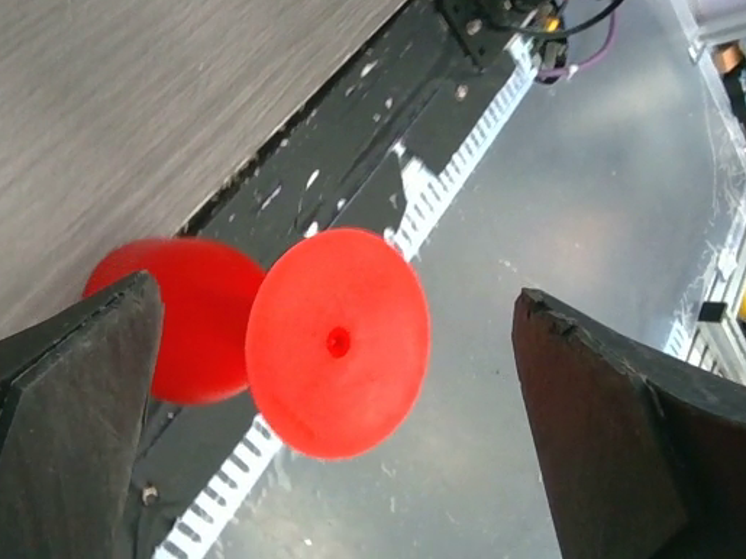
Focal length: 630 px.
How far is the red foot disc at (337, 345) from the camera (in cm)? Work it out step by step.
Real size ≈ 7.4 cm
Edge pixels: (337, 229), (337, 458)
Size in pixels = 458 - 229 = 229 px
Distance = focal length * real size / size in pixels = 630 * 7.4 / 229 = 20.4 cm
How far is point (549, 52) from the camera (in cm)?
57.1
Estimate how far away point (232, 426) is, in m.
0.358
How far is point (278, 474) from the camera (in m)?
0.373
